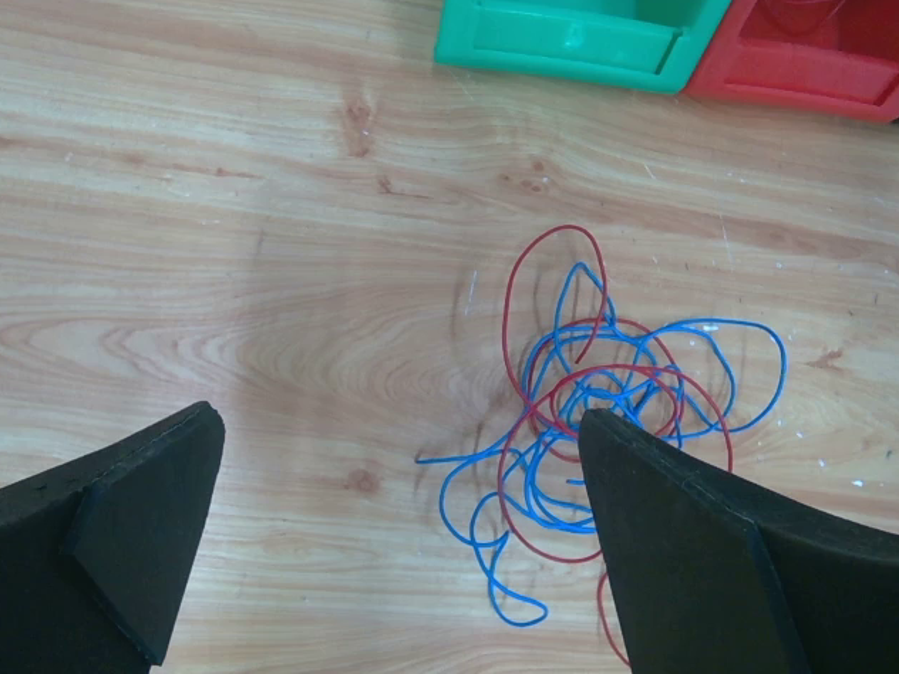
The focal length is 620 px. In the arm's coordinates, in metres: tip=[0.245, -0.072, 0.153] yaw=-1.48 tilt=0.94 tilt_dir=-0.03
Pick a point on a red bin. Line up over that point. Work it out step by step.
Red bin: at (818, 73)
Spot straight below the gripper: (351, 395)
Offset right in the picture ≈ 0.213 m
Offset up in the picture ≈ 0.157 m
Picture right, in the arm's axes = (cos(yaw), sin(yaw)) = (cos(-1.48), sin(-1.48)) = (0.091, -0.996)
Picture up, in the arm's axes = (-sin(yaw), cos(yaw)) = (0.996, 0.091)
Move = offset right × picture right + offset up × picture up = 0.213 × (0.091, -0.996) + 0.157 × (0.996, 0.091) = (0.176, -0.198) m
New position = tip + move = (0.245, -0.072) + (0.176, -0.198) = (0.421, -0.270) m
Distance to move = √(0.176² + (-0.198)²) = 0.265 m
Lined up before the move (within 0.02 m)? 0.265 ≥ 0.02, so no
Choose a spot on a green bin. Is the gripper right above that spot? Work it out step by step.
Green bin: at (609, 37)
Spot straight below the gripper: (351, 395)
Offset right in the picture ≈ 0.104 m
Offset up in the picture ≈ 0.160 m
Picture right, in the arm's axes = (cos(yaw), sin(yaw)) = (cos(-1.48), sin(-1.48)) = (0.091, -0.996)
Picture up, in the arm's axes = (-sin(yaw), cos(yaw)) = (0.996, 0.091)
Move = offset right × picture right + offset up × picture up = 0.104 × (0.091, -0.996) + 0.160 × (0.996, 0.091) = (0.169, -0.089) m
New position = tip + move = (0.245, -0.072) + (0.169, -0.089) = (0.414, -0.161) m
Distance to move = √(0.169² + (-0.089)²) = 0.191 m
Lined up (within 0.02 m)? 0.191 ≥ 0.02, so no
